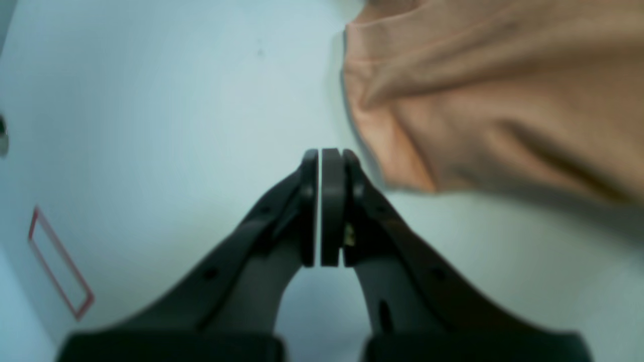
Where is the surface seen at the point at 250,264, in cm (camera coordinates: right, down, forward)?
(-1.9, 2.0, 6.7)

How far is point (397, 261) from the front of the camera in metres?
0.068

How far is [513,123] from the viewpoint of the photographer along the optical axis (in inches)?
5.47

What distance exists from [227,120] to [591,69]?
0.227m

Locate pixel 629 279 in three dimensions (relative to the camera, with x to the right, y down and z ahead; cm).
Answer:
(15.1, 4.8, 13.3)

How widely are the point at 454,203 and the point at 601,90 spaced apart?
0.277 feet

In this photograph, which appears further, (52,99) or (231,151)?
(52,99)

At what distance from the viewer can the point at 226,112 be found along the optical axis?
223 millimetres

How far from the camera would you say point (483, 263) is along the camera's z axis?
6.31 inches

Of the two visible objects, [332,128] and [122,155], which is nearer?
[332,128]

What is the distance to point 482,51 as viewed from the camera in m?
0.138

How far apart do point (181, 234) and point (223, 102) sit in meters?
0.146

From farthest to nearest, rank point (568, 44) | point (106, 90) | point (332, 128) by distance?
point (106, 90), point (332, 128), point (568, 44)

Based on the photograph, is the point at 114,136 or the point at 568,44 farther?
the point at 114,136

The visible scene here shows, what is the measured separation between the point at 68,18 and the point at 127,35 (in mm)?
115

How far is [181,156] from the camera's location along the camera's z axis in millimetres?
256

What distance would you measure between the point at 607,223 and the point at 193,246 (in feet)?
1.020

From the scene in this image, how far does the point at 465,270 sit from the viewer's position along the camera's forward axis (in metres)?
0.165

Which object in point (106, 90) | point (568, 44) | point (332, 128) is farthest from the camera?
point (106, 90)

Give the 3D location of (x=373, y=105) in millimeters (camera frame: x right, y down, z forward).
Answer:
(29, -49, 171)

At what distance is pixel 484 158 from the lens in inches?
5.89

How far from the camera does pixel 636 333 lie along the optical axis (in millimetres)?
135

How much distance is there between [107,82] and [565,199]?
15.88 inches
